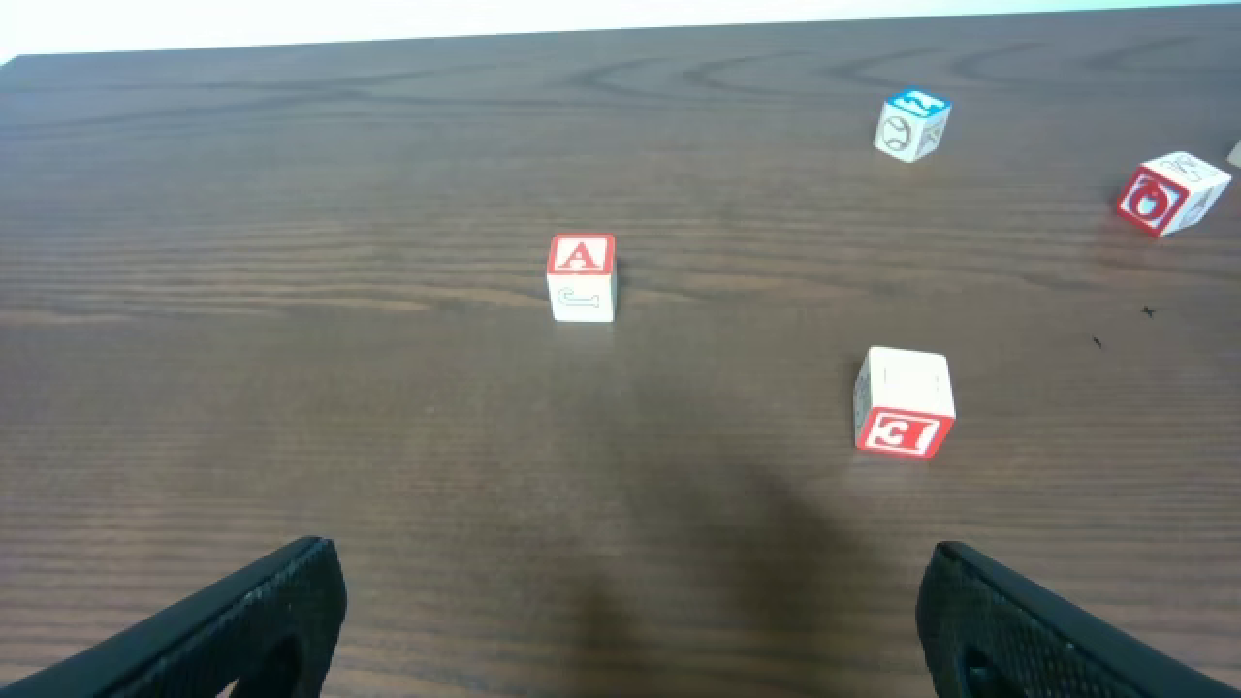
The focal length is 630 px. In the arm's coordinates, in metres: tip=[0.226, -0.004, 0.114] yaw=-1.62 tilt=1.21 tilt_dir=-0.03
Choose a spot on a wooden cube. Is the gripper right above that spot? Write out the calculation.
Wooden cube: pixel (902, 388)
Going straight down, the gripper lands: below the picture
Gap right in the picture ≈ 0.101 m
Gap up in the picture ≈ 0.112 m
Picture right, in the arm's axes = (cos(yaw), sin(yaw)) = (cos(-1.62), sin(-1.62)) = (-0.049, -0.999)
Picture up, in the arm's axes = (-sin(yaw), cos(yaw)) = (0.999, -0.049)
Move = gap right × picture right + gap up × picture up = 0.101 × (-0.049, -0.999) + 0.112 × (0.999, -0.049) = (0.107, -0.106) m
Target = tip + move = (0.226, -0.004) + (0.107, -0.106) = (0.333, -0.110) m
Length of the move = √(0.107² + (-0.106)²) = 0.151 m
Lined up (within 0.02 m)? 0.151 ≥ 0.02, so no
